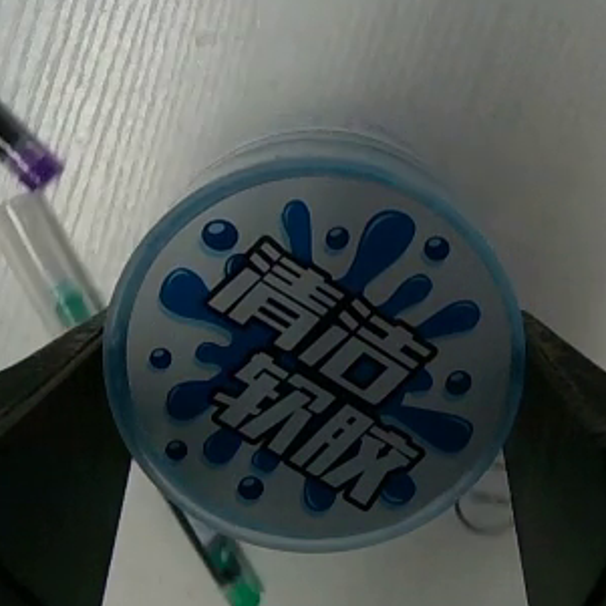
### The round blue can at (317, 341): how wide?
6.2 cm

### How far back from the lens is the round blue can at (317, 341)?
11.7 cm

